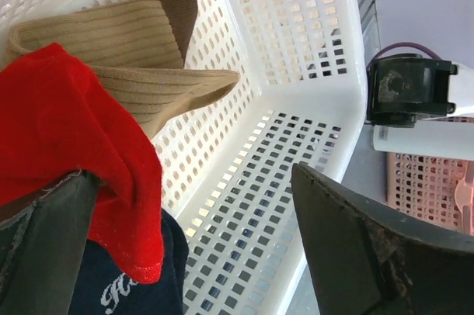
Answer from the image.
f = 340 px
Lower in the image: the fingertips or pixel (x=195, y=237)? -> pixel (x=195, y=237)
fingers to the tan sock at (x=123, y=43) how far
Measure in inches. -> 4.3 in
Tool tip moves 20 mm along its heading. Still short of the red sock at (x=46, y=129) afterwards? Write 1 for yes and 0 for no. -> 0
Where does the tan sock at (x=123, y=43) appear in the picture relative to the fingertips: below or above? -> above
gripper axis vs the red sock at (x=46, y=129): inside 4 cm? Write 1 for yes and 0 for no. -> 0
